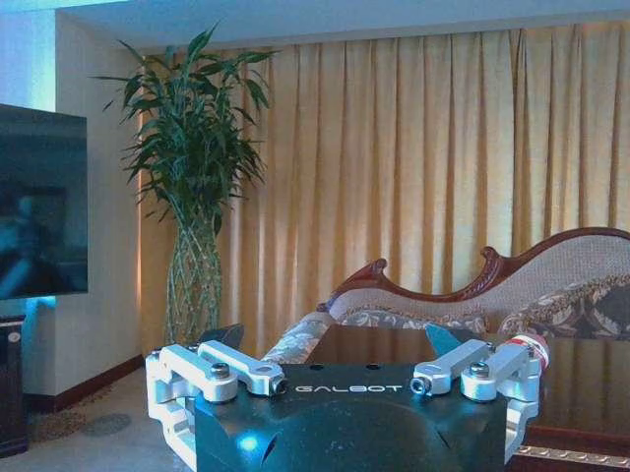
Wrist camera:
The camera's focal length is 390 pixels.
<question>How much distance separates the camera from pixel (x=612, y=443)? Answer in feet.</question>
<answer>Around 1.5 feet</answer>
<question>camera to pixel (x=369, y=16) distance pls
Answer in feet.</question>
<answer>Around 7.3 feet</answer>
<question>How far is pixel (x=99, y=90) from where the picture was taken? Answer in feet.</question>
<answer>Around 8.1 feet</answer>
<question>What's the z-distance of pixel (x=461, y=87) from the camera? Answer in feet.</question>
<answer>Around 8.3 feet</answer>
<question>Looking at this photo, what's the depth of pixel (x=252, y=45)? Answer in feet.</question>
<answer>Around 8.9 feet</answer>
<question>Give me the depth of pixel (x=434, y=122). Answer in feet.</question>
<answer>Around 8.4 feet</answer>
